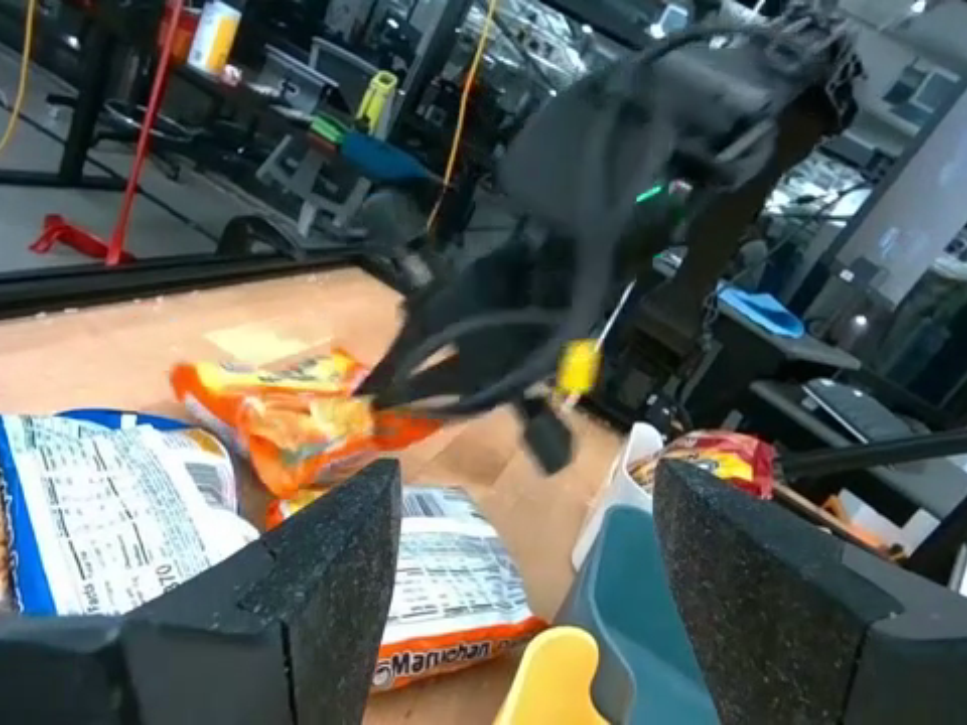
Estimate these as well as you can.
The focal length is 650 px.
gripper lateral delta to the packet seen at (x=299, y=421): Left 10.5 centimeters
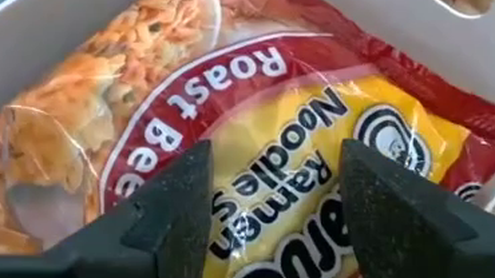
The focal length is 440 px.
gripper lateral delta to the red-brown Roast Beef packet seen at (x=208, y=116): Left 1.8 centimeters
